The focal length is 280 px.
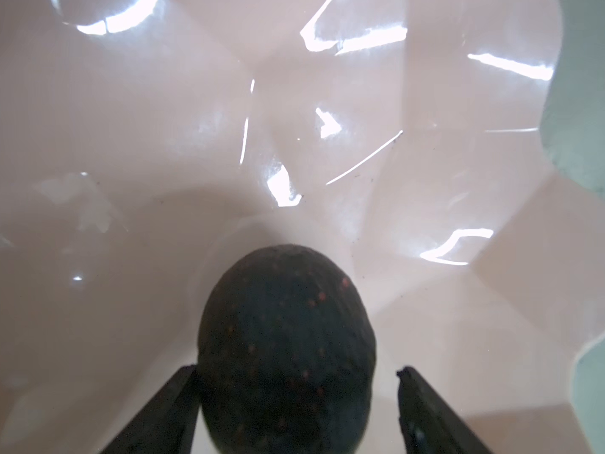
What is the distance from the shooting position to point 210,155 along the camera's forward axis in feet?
0.360

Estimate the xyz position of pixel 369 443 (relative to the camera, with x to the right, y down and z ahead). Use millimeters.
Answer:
(30, 91, 129)

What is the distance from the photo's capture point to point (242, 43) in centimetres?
9.6

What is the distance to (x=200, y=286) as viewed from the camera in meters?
0.118

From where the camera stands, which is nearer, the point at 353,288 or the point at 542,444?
the point at 353,288

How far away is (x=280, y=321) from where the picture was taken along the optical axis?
7.7 centimetres

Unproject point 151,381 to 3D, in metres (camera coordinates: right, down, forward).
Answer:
(-0.061, 0.059, 0.116)

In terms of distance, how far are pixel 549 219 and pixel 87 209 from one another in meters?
0.184

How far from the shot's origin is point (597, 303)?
0.118m

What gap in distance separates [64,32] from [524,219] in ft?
0.601

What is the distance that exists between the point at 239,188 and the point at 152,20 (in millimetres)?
58

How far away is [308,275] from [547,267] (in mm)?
115

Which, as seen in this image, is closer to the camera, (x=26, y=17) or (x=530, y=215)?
(x=26, y=17)

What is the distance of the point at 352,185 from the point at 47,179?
112 millimetres

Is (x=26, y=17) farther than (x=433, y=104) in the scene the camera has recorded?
No

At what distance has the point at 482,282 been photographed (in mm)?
140

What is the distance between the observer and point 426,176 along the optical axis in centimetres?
13.5

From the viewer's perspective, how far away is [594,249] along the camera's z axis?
0.118 m

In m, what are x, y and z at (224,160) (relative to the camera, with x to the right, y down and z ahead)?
(-0.031, -0.025, 0.113)

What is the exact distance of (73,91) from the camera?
0.082 metres
